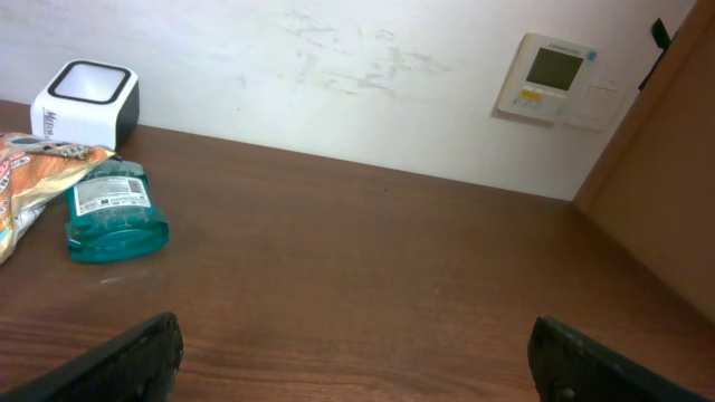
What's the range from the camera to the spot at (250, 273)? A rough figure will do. Around 35 cm.
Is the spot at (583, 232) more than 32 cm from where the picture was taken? Yes.
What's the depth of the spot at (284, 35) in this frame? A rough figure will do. Around 54 cm.
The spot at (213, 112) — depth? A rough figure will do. Around 58 cm.
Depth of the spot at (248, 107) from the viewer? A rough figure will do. Around 58 cm.
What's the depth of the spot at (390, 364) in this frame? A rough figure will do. Around 29 cm.
